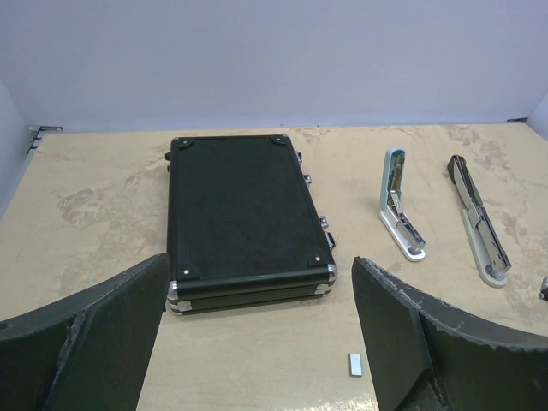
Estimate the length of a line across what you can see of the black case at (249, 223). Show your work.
Physical span ≈ 20.0 cm
Edges: (168, 226), (319, 221)
Span in the image = √((319 - 168)² + (226 - 221)²) = 151 px
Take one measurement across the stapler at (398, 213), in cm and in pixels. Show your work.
Physical span ≈ 16.4 cm
Edges: (386, 154), (409, 259)
Span in the image = √((409 - 386)² + (259 - 154)²) = 107 px
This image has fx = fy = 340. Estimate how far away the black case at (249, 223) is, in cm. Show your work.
Depth = focal length · physical span / span in the image = 340 · 20.0 / 151 = 45.0 cm
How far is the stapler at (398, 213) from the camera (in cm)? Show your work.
Depth = focal length · physical span / span in the image = 340 · 16.4 / 107 = 52.1 cm
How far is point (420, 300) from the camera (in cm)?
9.5
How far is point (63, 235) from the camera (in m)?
0.475
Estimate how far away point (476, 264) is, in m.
0.509
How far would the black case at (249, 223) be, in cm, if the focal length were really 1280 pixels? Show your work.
Depth = focal length · physical span / span in the image = 1280 · 20.0 / 151 = 169.5 cm
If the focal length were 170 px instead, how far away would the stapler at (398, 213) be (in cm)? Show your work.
Depth = focal length · physical span / span in the image = 170 · 16.4 / 107 = 26.1 cm
